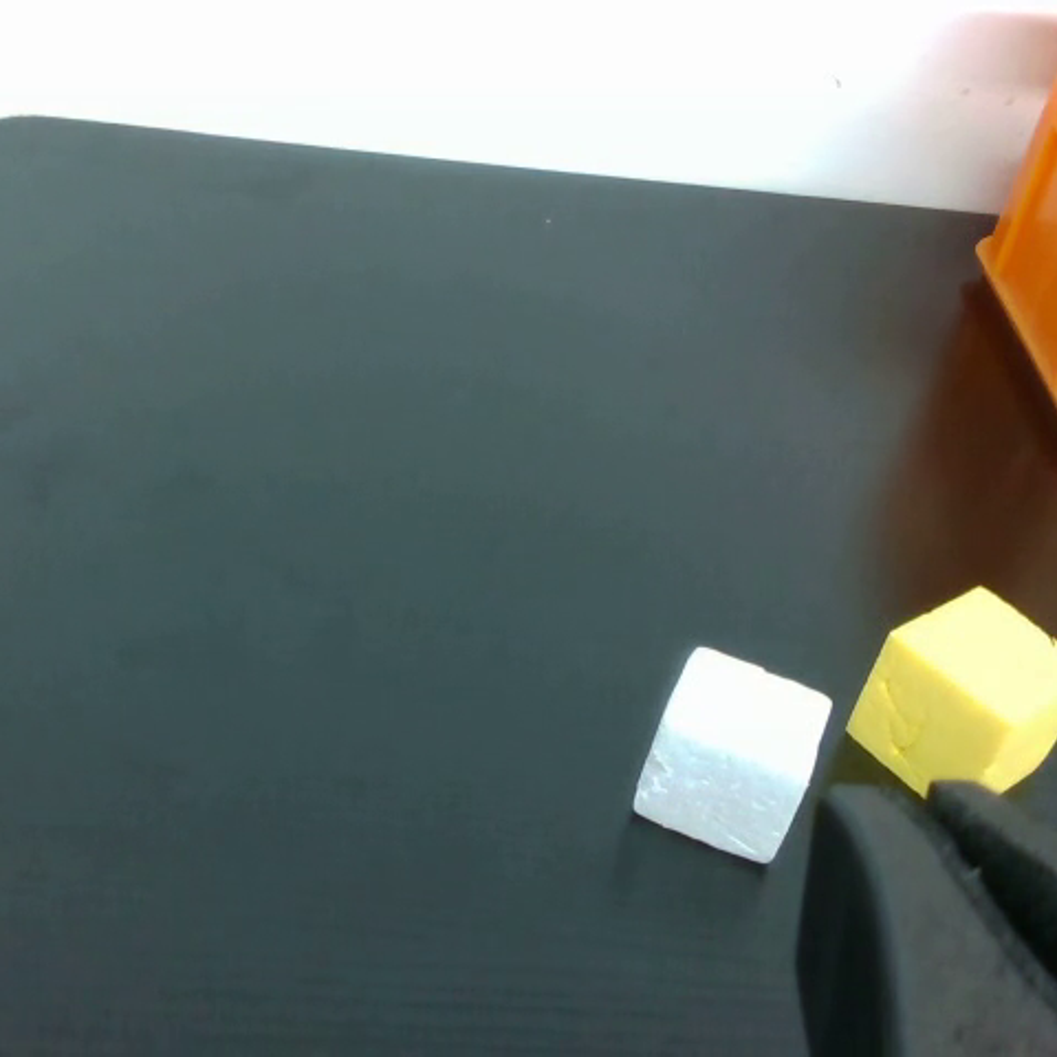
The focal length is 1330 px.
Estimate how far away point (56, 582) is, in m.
0.351
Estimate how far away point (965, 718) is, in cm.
30.4
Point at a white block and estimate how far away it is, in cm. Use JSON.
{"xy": [732, 760], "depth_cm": 28.8}
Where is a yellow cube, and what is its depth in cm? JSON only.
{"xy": [970, 694], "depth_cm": 30.1}
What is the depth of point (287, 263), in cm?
48.9
